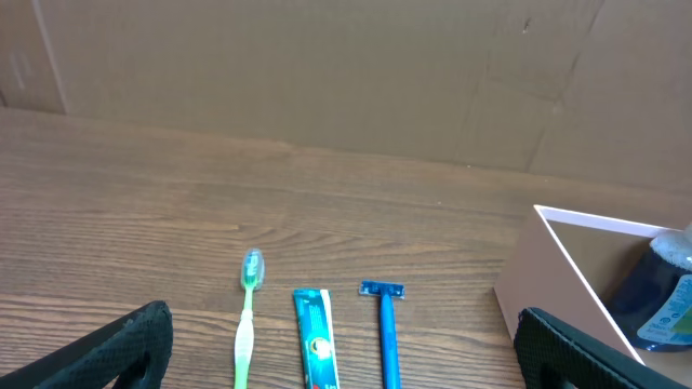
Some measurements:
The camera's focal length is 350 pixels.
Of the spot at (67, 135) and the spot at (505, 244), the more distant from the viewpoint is the spot at (67, 135).
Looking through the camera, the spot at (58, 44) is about 51.8 cm away.
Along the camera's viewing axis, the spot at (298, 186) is 48.8 cm out.
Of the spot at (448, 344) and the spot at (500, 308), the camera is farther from the spot at (500, 308).
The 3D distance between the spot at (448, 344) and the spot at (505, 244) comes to 19.0 cm.
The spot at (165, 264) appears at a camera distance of 32.7 cm.
